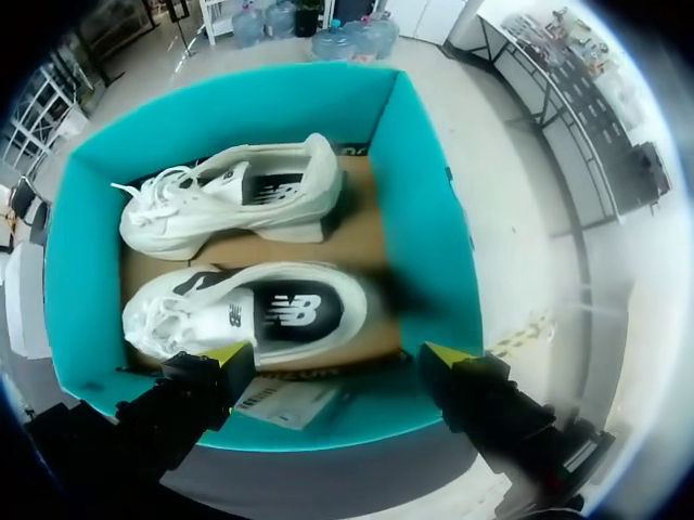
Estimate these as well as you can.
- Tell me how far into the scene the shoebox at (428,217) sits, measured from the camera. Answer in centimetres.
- It's about 17.2cm away.
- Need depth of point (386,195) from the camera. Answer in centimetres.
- It's roughly 25.4cm from the lens.
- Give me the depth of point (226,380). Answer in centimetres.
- Approximately 7.5cm.
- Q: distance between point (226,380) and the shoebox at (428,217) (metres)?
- Best guess: 0.173m.
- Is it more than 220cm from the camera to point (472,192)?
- No.
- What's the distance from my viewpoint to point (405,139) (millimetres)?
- I'd estimate 183mm.
